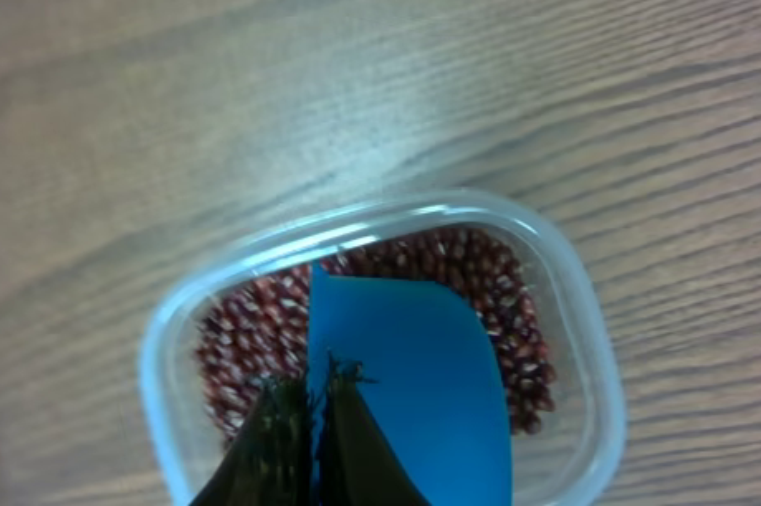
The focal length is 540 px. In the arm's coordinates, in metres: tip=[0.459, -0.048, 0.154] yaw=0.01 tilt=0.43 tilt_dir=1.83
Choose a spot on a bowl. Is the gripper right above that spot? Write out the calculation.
Bowl: pixel (349, 227)
Spot straight below the gripper: (363, 276)
Error right in the image ≈ -0.002 m
Error up in the image ≈ 0.026 m
Image right, in the arm's axes = (cos(yaw), sin(yaw)) = (cos(0.01), sin(0.01)) = (1.000, 0.010)
Image up, in the arm's axes = (-sin(yaw), cos(yaw)) = (-0.010, 1.000)
Move = error right × image right + error up × image up = -0.002 × (1.000, 0.010) + 0.026 × (-0.010, 1.000) = (-0.002, 0.026) m
Target = tip + move = (0.459, -0.048) + (-0.002, 0.026) = (0.457, -0.022) m
Distance to move = √((-0.002)² + 0.026²) = 0.026 m
Lined up (within 0.02 m)? 0.026 ≥ 0.02, so no
